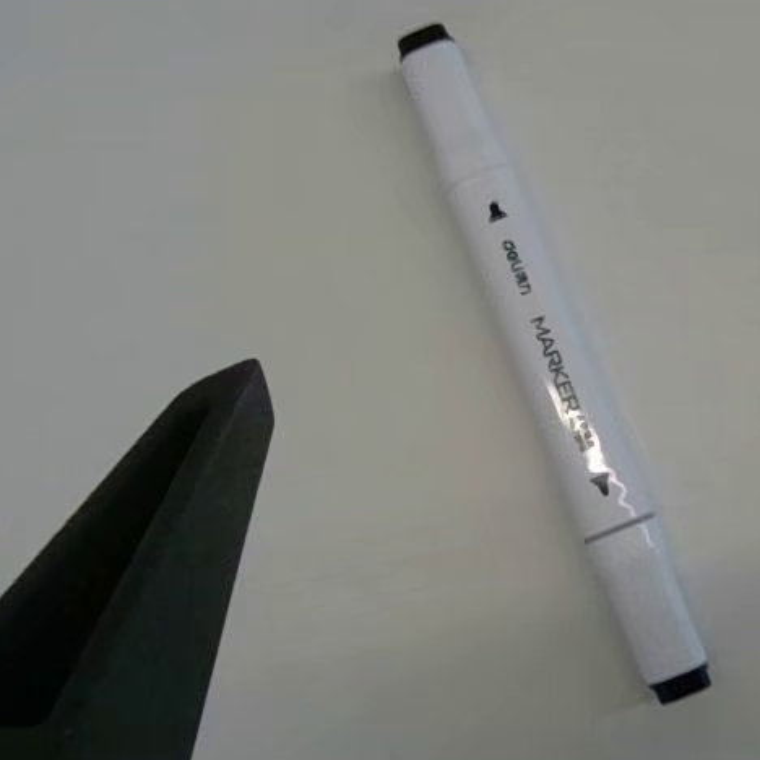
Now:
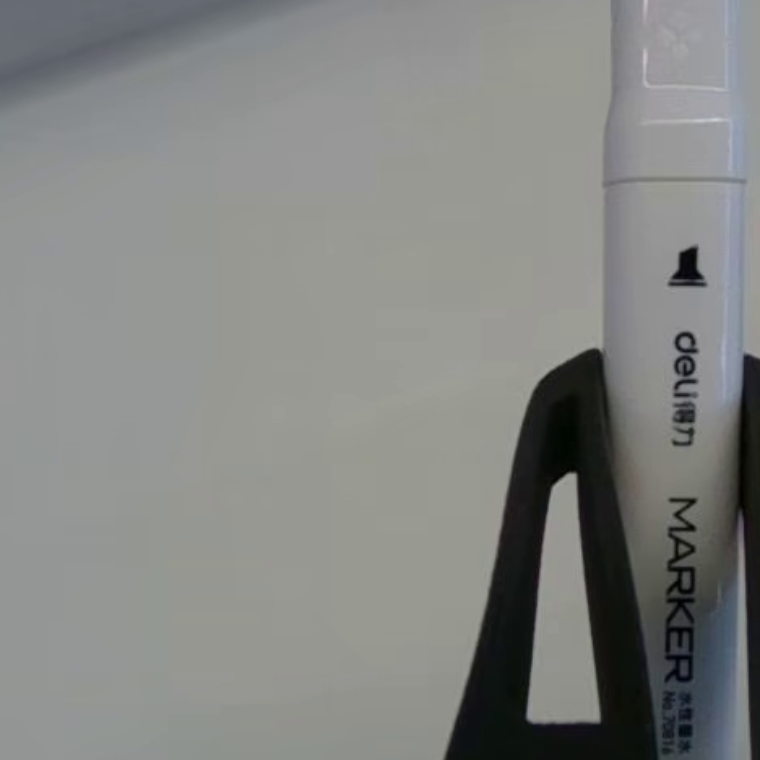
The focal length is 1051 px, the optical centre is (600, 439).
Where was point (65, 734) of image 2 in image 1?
[196, 83]
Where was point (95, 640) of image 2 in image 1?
out of view
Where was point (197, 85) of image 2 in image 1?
out of view
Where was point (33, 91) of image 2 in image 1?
out of view
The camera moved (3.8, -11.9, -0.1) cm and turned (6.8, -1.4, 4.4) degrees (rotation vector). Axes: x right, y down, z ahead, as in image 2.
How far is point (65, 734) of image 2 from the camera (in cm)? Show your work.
In image 1: (196, 83)
Lens distortion: small
With the camera's turn undone = (196, 83) rotated by (-6.8, 1.4, -4.4) degrees = (217, 249)
Shift in y = 249 - 734 = -485 px
Pixels from centre = 249 - 439 = -190 px
Depth = (focal length · move down - pixels from centre · move ahead) / shift = (1051 · (-11.9) - (-190) · (-0.1)) / (-485) = (-12506.9 - 19) / (-485) = -12525.9 / (-485) = 25.8 cm
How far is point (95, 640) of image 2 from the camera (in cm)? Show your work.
In image 1: out of view, so can't triangulate
Depth by eye ≈ 26.0 cm
